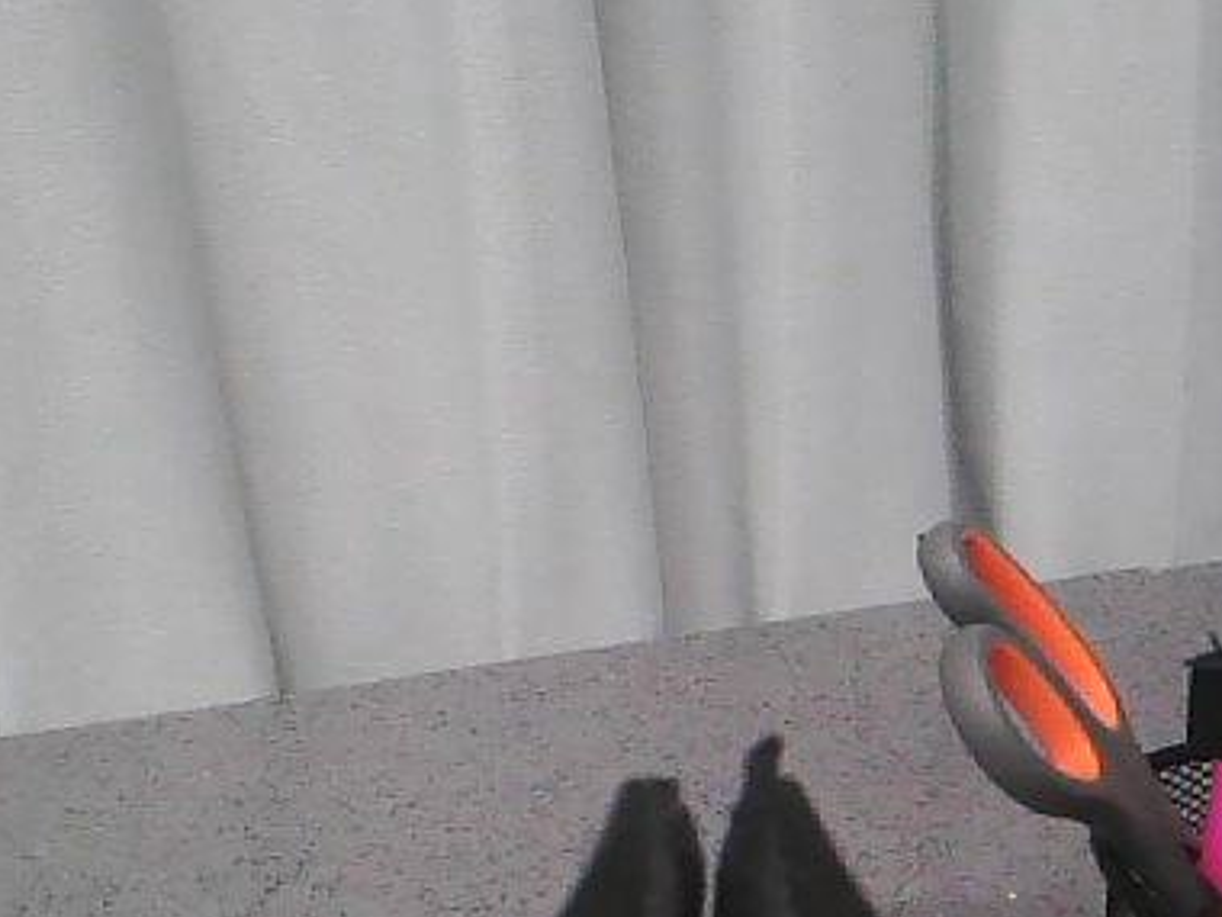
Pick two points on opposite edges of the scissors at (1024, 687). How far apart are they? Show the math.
True size ≈ 8.9 cm
Edge pixels: (932, 528), (1129, 867)
Size in the image = √((1129 − 932)² + (867 − 528)²) = 392 px
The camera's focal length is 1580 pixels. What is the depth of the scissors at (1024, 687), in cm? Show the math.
Depth = focal length × true size ÷ size in the image = 1580 × 8.9 ÷ 392 = 35.9 cm
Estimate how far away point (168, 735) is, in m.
0.606
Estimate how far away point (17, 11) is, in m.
0.512
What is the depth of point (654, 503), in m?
0.660
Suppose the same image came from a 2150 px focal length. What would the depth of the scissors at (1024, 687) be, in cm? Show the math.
Depth = focal length × true size ÷ size in the image = 2150 × 8.9 ÷ 392 = 48.8 cm
